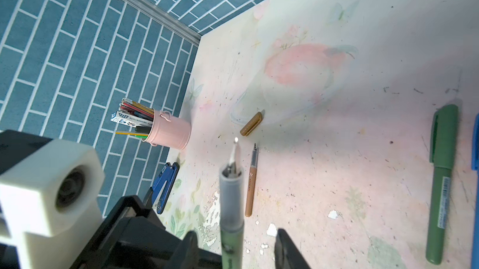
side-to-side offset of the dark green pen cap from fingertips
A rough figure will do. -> Right by 21 cm
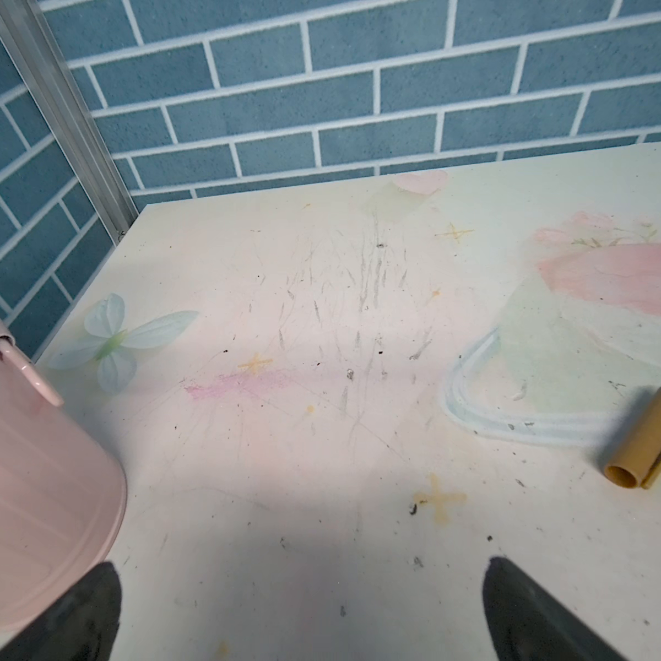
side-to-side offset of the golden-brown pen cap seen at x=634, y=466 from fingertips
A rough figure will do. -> Right by 14 cm
